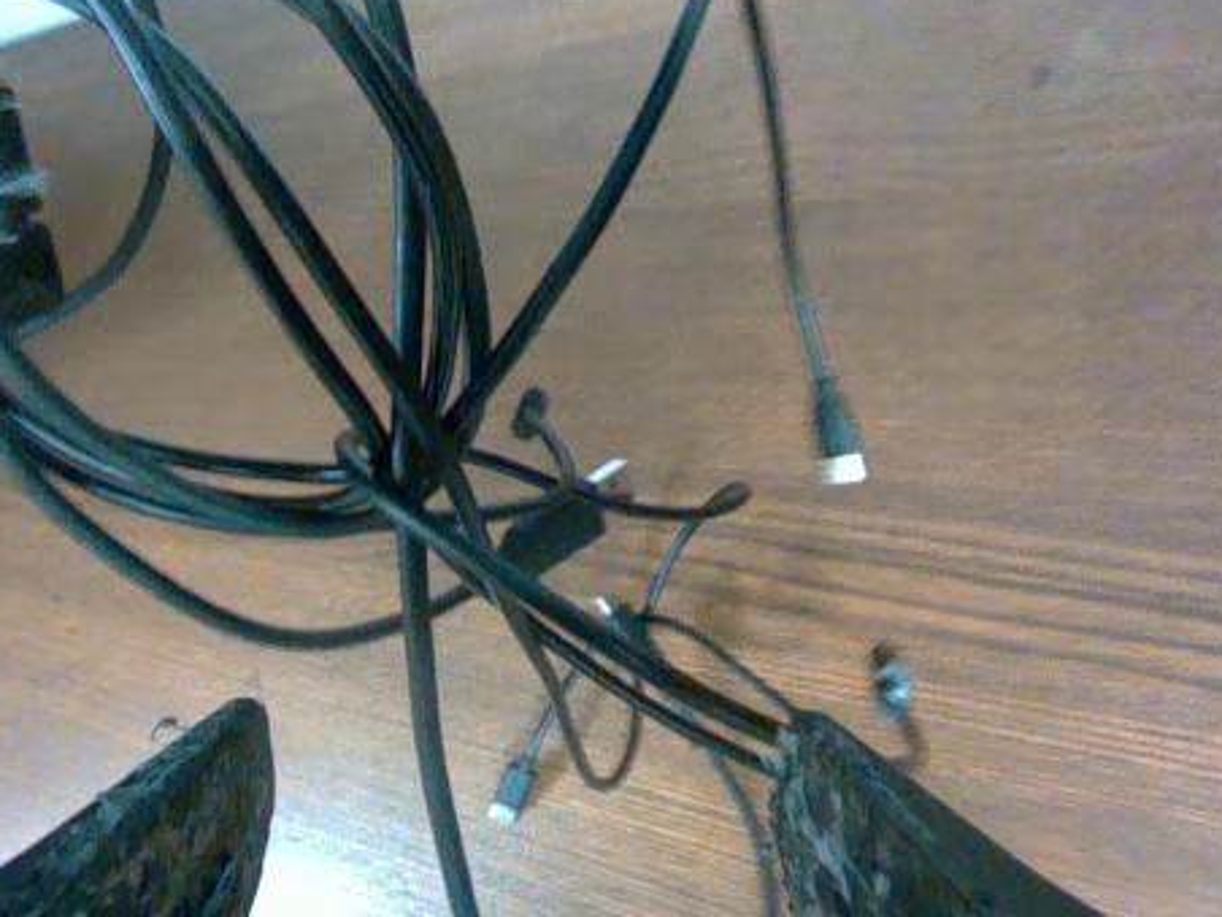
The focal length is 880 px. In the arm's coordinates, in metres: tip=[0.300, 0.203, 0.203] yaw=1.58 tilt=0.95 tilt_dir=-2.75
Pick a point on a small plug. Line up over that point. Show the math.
Small plug: at (839, 431)
Spot straight below the gripper: (858, 797)
Error right in the image ≈ 0.010 m (measured parallel to the ground, though from here the point appears left of the landing spot)
Error up in the image ≈ 0.121 m
Image right, in the arm's axes = (cos(yaw), sin(yaw)) = (cos(1.58), sin(1.58)) = (-0.009, 1.000)
Image up, in the arm's axes = (-sin(yaw), cos(yaw)) = (-1.000, -0.009)
Move = error right × image right + error up × image up = 0.010 × (-0.009, 1.000) + 0.121 × (-1.000, -0.009) = (-0.121, 0.009) m
Goal = tip + move = (0.300, 0.203) + (-0.121, 0.009) = (0.179, 0.212) m
Length of the move = √((-0.121)² + 0.009²) = 0.121 m
Already lined up (within 0.02 m)? 0.121 ≥ 0.02, so no
